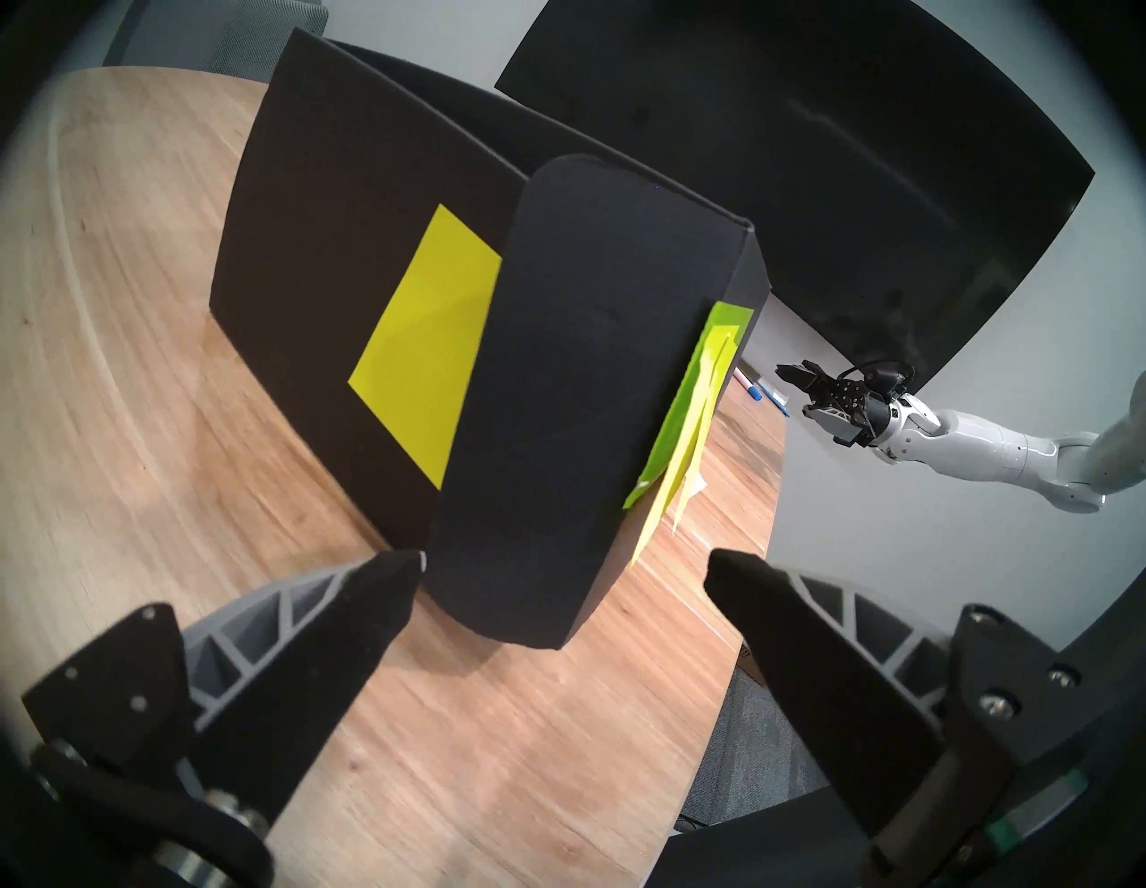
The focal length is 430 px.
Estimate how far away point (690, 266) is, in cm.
9.6
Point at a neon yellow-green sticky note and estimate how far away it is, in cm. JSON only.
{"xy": [415, 365], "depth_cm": 14.5}
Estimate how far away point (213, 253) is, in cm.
24.7
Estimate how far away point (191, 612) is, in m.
0.123
